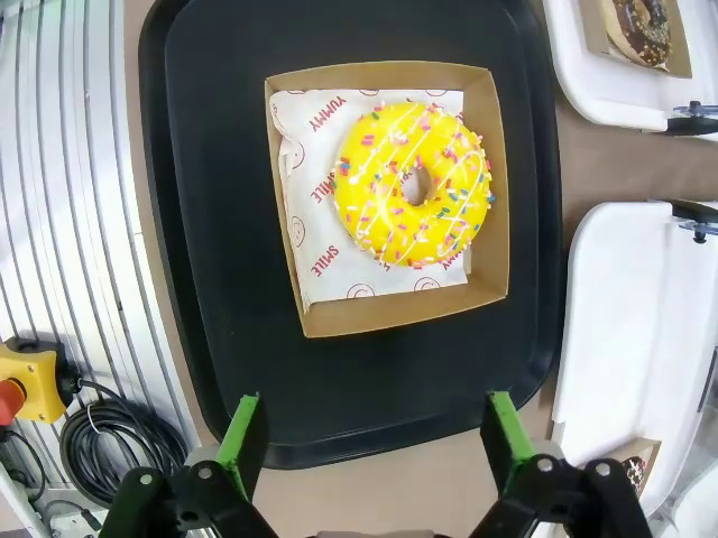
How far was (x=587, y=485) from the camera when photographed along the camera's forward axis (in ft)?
0.29

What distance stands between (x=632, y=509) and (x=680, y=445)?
550mm

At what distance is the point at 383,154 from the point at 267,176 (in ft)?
0.24

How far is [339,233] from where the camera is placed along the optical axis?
245mm

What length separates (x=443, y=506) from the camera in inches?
12.97

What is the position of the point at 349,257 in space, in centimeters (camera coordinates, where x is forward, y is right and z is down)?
(25.0, -0.6, -1.2)

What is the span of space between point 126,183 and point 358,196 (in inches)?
10.25

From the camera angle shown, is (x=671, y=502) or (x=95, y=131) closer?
(x=95, y=131)

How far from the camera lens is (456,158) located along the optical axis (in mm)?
212

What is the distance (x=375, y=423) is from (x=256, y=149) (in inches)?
8.21

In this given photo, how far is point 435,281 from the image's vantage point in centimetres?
26.5

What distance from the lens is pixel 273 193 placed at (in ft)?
0.78

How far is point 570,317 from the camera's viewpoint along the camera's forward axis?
276 mm

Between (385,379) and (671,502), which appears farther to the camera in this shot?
(671,502)

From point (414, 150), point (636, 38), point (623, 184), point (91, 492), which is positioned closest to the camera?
point (414, 150)

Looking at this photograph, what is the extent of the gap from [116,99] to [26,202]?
0.14 m

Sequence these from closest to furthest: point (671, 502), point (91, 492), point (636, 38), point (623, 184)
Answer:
1. point (636, 38)
2. point (623, 184)
3. point (91, 492)
4. point (671, 502)

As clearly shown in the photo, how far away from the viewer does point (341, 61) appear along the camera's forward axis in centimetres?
22.6

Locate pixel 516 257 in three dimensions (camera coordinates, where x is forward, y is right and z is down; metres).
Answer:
(0.281, 0.115, -0.015)

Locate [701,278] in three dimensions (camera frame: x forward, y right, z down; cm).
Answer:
(34.6, 39.2, 0.1)

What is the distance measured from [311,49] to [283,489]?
31.7 cm

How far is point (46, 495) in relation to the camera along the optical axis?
37.3cm

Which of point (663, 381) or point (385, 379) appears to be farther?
point (663, 381)
